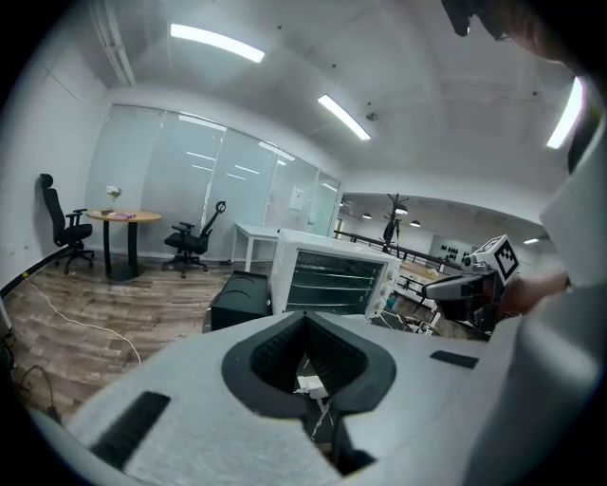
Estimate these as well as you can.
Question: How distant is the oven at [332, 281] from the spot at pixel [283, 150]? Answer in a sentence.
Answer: The oven at [332, 281] lies at a distance from the spot at pixel [283, 150] of about 2.99 m.

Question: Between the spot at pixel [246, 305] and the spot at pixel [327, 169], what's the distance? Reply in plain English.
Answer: Straight-line distance, the spot at pixel [246, 305] to the spot at pixel [327, 169]: 3.80 m.

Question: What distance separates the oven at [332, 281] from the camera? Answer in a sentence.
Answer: Measured from the camera, the oven at [332, 281] is 0.47 m away.

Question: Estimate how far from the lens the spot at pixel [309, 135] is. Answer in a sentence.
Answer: The photo places the spot at pixel [309, 135] at a depth of 2.88 m.

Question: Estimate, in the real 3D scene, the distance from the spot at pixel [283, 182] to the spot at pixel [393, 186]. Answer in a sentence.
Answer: Going straight from the spot at pixel [283, 182] to the spot at pixel [393, 186] covers 2.51 m.

